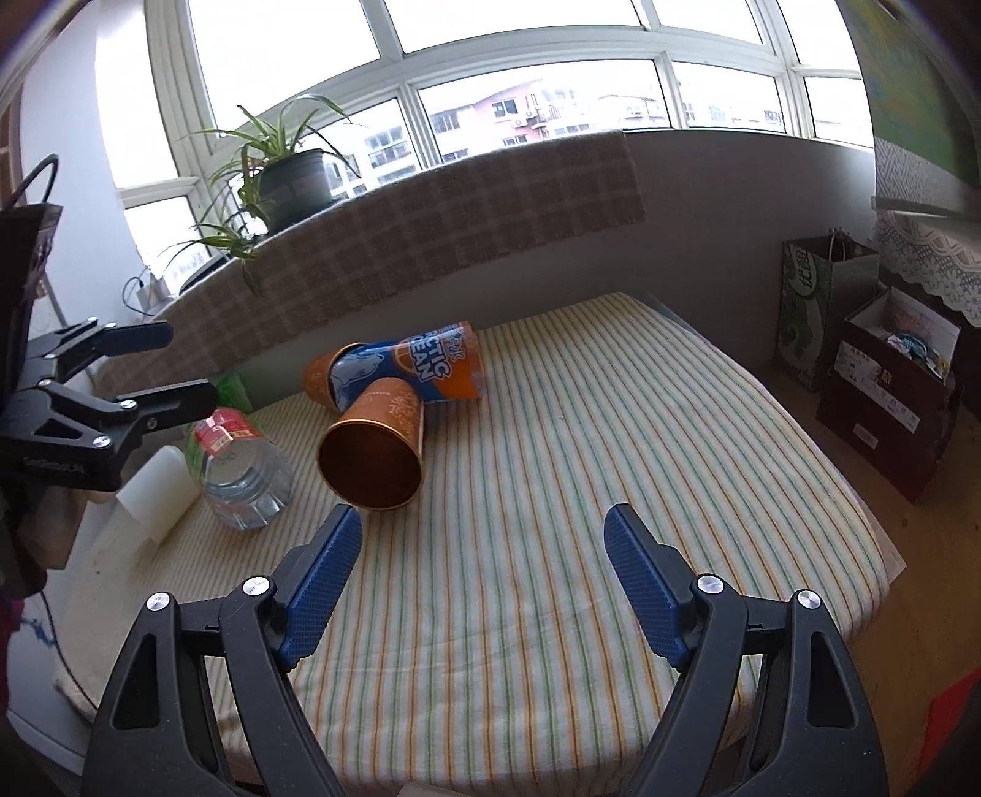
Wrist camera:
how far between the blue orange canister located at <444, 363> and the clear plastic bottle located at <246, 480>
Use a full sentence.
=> The distance from the blue orange canister located at <444, 363> to the clear plastic bottle located at <246, 480> is 17.8 centimetres.
